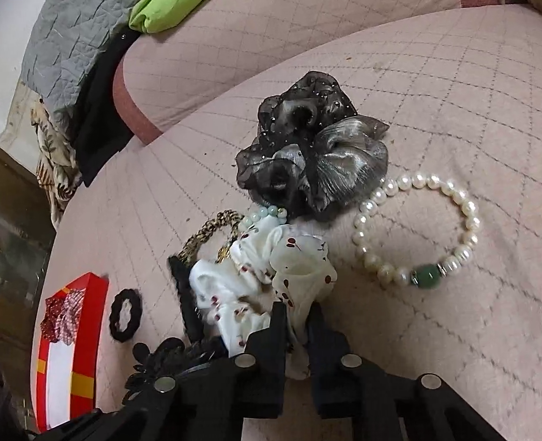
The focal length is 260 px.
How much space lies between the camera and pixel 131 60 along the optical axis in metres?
0.41

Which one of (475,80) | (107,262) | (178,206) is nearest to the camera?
(475,80)

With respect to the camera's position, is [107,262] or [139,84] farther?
[139,84]

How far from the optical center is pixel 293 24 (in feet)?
1.05

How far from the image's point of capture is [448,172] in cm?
12.1

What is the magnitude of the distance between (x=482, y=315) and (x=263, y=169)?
13.2 cm

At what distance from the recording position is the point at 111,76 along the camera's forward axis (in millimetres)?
462

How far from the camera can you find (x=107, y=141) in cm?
58.3

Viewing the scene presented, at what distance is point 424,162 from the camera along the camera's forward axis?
0.13 meters

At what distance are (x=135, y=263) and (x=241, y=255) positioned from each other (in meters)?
0.18

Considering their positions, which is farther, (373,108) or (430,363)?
(373,108)

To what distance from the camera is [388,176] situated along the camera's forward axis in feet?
0.47

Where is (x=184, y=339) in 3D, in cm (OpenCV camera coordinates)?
(-6.4, 8.4, 16.7)

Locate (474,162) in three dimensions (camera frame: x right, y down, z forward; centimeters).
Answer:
(11.6, -3.6, 11.3)

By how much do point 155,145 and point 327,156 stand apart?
412 mm

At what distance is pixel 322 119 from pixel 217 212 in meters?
0.12

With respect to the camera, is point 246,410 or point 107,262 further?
point 107,262

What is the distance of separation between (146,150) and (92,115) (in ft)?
0.87

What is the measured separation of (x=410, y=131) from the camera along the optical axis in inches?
5.90

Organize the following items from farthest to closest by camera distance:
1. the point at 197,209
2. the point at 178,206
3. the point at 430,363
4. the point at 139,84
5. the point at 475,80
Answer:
the point at 139,84, the point at 178,206, the point at 197,209, the point at 475,80, the point at 430,363

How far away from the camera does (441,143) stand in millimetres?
132

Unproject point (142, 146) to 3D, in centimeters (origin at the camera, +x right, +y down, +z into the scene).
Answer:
(-30.0, -17.6, 53.8)

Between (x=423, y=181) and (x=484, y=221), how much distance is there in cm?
4.1
